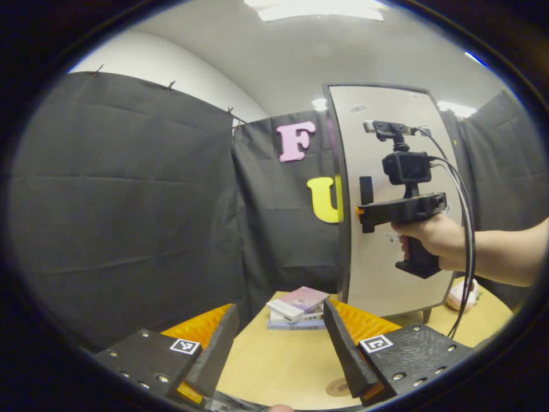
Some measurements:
Please tell me the depth of the spot at pixel (222, 278) as seen from the camera. Use inches. Round it.
41 inches
Estimate how far from the lens the spot at pixel (341, 172) is. Use inches. Round it.
19 inches
What's the depth of the spot at pixel (221, 206) in this frame? Use inches. Round it.
45 inches
